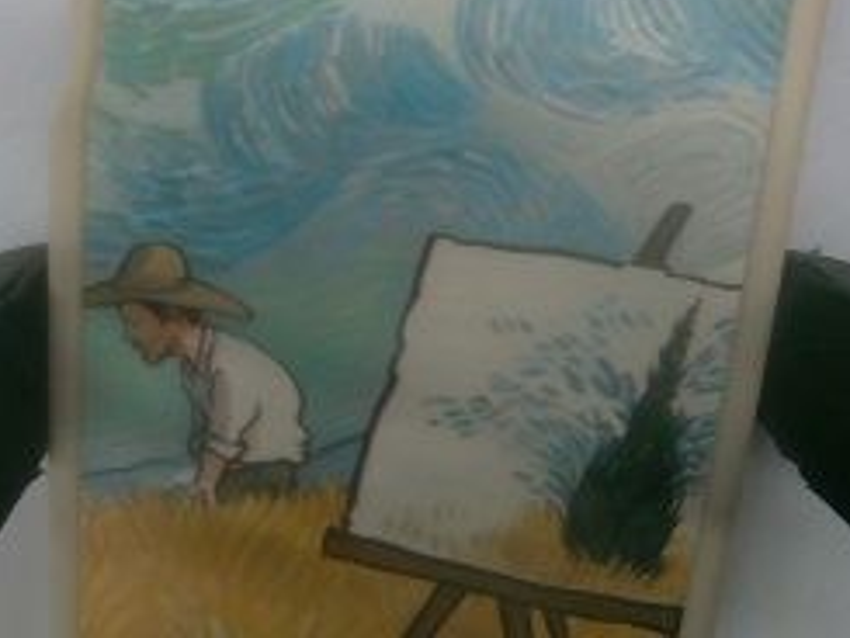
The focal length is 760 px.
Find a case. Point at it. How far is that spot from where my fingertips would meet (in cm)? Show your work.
Where the fingertips would meet: pixel (398, 265), depth: about 11.2 cm
Case: pixel (421, 237), depth: about 7.5 cm
Ahead = object depth - fingertip depth = 7.5 - 11.2 = -3.7 cm
Right of the fingertips: about -0.1 cm
Down from the fingertips: about -0.5 cm
Straight-line distance = sqrt(ahead^2 + right^2 + down^2) = sqrt((-3.7)^2 + (-0.1)^2 + (-0.5)^2) = 3.7 cm
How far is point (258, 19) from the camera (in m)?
0.07
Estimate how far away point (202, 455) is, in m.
0.08
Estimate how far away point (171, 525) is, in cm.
7.9
